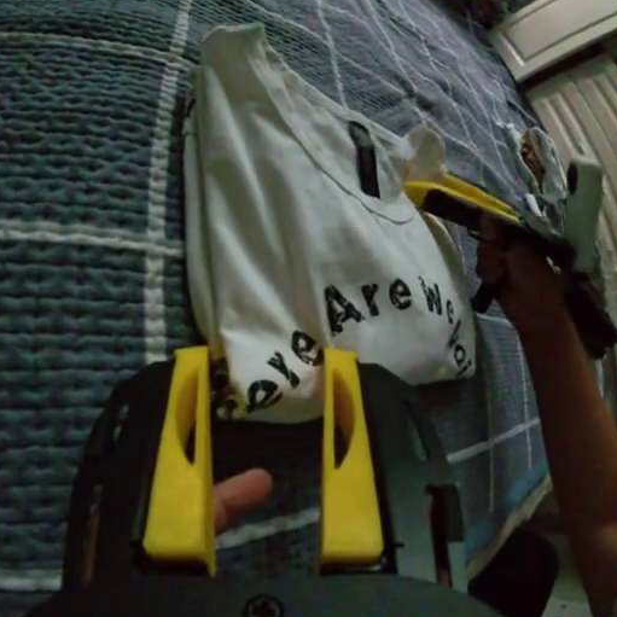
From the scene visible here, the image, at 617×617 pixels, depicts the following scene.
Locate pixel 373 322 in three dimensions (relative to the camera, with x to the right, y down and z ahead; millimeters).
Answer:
(41, 8, 210)

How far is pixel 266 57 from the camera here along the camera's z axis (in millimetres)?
204

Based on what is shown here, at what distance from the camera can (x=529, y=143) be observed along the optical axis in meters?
0.83

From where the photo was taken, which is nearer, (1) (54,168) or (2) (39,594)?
(2) (39,594)

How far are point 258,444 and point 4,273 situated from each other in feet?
0.53

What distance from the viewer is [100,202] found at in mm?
156

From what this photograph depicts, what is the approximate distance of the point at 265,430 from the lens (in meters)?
0.18

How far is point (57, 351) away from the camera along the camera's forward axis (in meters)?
0.12

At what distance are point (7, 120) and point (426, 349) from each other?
0.32 metres

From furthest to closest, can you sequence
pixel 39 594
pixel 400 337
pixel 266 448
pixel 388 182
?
pixel 388 182, pixel 400 337, pixel 266 448, pixel 39 594

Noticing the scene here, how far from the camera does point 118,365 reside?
0.14 m

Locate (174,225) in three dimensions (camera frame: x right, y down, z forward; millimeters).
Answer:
(-75, -49, 182)

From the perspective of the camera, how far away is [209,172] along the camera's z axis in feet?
0.60

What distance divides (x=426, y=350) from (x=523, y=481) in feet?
1.30

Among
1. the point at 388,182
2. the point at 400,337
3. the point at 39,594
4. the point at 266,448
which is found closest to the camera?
the point at 39,594

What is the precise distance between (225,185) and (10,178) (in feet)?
0.39

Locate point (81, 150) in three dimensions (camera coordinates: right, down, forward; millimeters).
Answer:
(-125, -95, 156)

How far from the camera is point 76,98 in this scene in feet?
0.52

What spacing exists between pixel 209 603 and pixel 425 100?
0.67m

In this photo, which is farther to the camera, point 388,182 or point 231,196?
point 388,182

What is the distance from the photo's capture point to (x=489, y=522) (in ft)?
1.11

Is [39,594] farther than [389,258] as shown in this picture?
No
